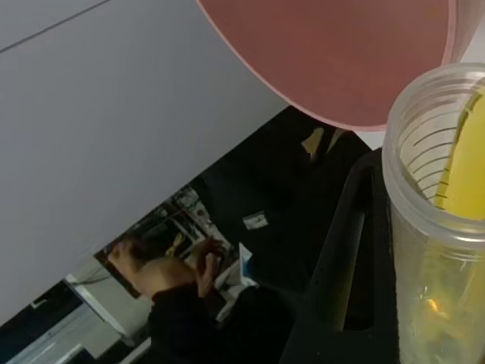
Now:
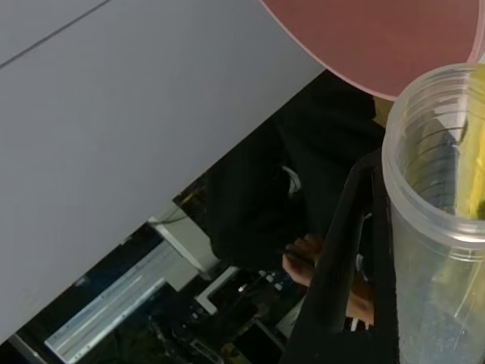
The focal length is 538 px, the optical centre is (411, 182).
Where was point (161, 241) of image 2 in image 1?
[80, 304]
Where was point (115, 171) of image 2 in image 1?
[38, 217]
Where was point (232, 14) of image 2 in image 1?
[179, 55]
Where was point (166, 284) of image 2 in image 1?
[83, 351]
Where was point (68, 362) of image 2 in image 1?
out of view
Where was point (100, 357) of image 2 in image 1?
out of view
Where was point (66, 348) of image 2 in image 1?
out of view
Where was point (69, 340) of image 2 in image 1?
out of view
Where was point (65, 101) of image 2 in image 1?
out of view
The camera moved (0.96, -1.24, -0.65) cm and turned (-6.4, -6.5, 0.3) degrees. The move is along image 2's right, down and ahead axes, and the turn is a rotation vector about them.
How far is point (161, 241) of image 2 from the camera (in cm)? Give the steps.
Same point in image 1: (80, 304)
Lens distortion: small
With the camera's turn undone = (80, 304) rotated by (6.4, 6.5, -0.3) degrees = (164, 238)
Shift in x = 164 - 161 = 3 px, too small to triangulate
Estimated depth ~ 269.6 cm
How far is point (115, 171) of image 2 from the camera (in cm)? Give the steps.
Same point in image 1: (38, 217)
Lens distortion: small
With the camera's turn undone = (38, 217) rotated by (6.4, 6.5, -0.3) degrees = (123, 158)
Shift in y = 158 - 171 = -13 px
Pixels from centre = 158 - 182 = -24 px
Depth = (focal length * move down - pixels from centre * move ahead) / shift = (538 * (-1.24) - (-24) * (-0.65)) / (-13) = (-667.12 - 15.6) / (-13) = -682.72 / (-13) = 52.5 cm
